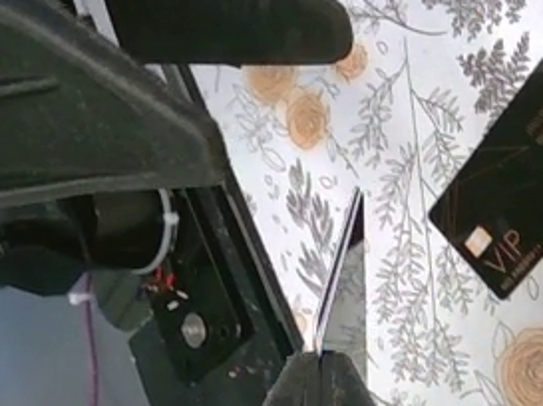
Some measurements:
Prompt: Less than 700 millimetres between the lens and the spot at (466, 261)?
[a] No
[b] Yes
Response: b

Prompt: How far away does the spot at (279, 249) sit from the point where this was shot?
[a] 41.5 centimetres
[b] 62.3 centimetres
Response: a

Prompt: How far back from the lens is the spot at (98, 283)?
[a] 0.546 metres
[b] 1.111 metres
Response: a

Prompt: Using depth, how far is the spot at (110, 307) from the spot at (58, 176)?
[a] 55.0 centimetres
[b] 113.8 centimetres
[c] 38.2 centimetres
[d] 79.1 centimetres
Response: c

